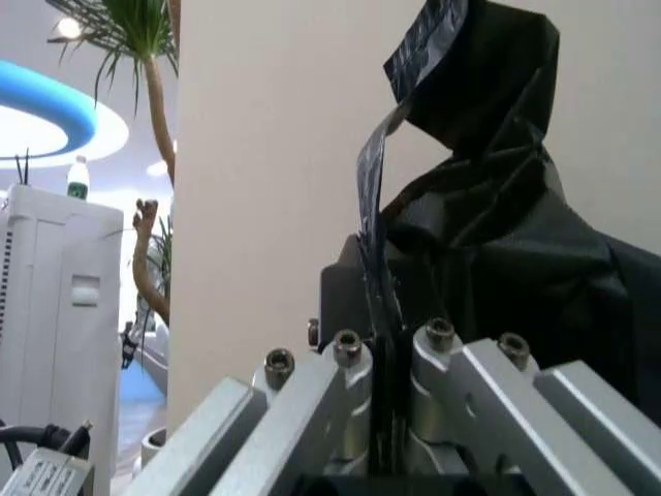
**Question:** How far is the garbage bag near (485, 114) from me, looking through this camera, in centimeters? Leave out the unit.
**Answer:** 14.9

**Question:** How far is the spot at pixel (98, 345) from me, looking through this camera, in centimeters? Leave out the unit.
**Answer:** 103.8

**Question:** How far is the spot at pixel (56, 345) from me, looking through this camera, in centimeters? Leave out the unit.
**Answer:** 95.6

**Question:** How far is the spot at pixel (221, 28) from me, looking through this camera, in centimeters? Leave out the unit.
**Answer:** 61.2

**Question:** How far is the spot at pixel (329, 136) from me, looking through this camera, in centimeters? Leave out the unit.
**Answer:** 44.1

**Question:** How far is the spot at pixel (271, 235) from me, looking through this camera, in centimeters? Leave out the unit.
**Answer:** 48.9

